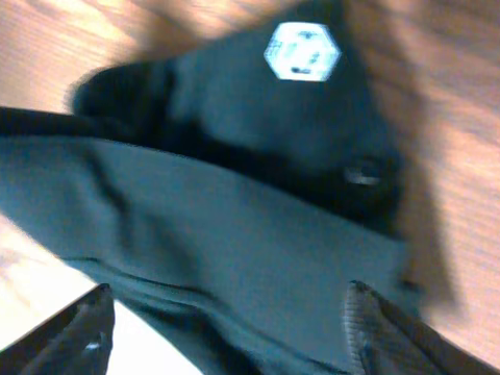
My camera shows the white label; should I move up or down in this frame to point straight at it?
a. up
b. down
a.
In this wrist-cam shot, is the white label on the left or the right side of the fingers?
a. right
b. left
a.
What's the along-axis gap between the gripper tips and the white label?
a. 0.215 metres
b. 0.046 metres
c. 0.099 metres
c.
